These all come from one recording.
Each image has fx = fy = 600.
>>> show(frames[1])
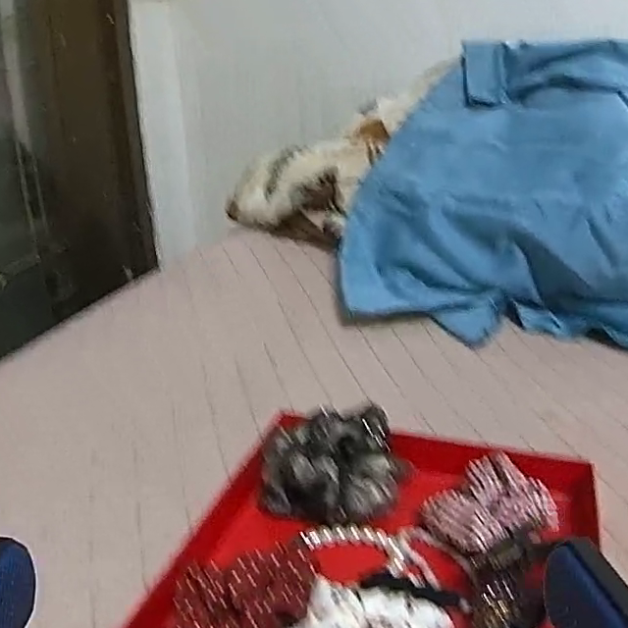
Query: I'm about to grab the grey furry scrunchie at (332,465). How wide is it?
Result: 3.8 inches
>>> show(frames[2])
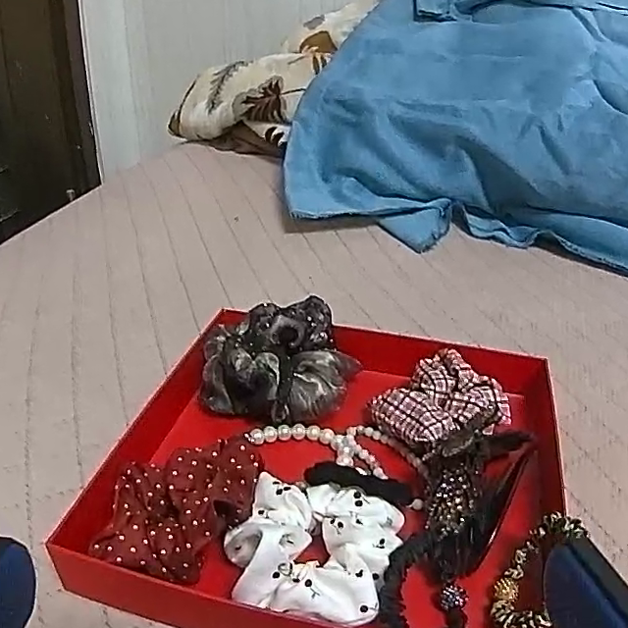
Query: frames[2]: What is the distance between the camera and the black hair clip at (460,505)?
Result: 11.0 inches
